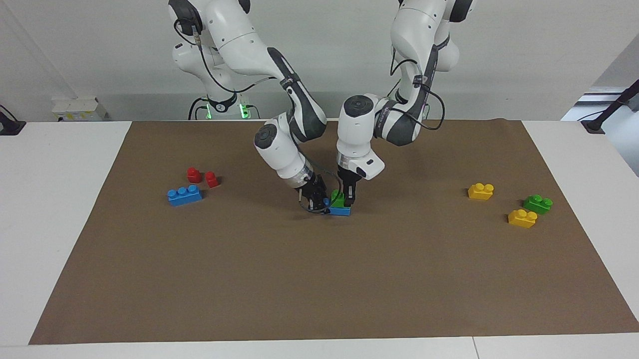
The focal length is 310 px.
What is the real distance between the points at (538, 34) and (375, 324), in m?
1.78
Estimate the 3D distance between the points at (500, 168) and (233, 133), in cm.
100.7
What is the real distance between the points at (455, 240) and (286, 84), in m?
0.68
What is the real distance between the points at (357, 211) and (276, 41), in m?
1.10
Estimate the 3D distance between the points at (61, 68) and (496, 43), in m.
2.41
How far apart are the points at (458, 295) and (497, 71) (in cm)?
155.1
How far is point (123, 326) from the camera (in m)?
0.79
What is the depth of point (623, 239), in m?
0.97
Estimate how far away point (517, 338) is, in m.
0.79
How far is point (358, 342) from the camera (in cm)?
77.7
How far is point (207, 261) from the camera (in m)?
0.90
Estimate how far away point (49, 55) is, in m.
1.62
